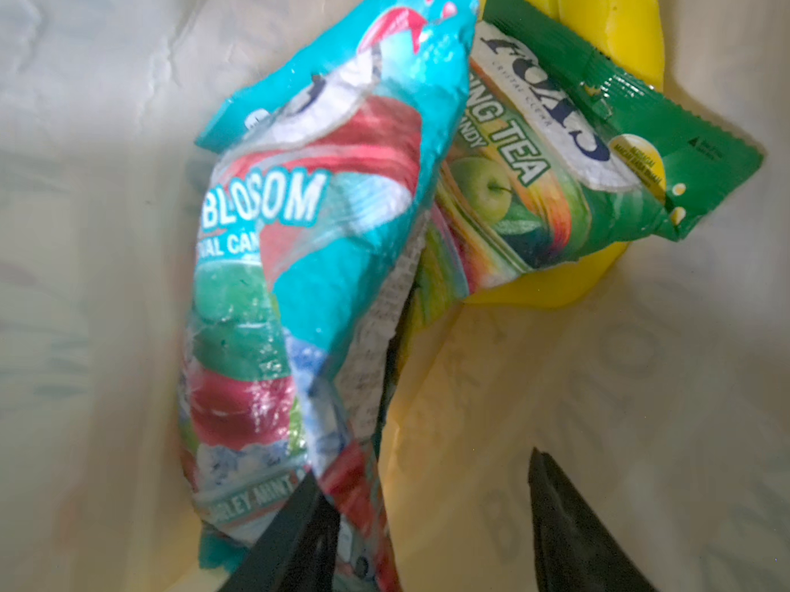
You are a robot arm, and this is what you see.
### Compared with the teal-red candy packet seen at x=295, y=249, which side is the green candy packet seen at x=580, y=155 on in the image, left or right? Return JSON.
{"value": "right"}

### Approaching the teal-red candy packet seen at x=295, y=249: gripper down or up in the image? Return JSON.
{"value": "up"}

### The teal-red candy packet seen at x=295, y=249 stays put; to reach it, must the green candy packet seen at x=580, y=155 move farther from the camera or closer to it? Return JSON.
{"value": "closer"}

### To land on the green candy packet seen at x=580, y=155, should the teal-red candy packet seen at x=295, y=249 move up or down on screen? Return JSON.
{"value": "up"}

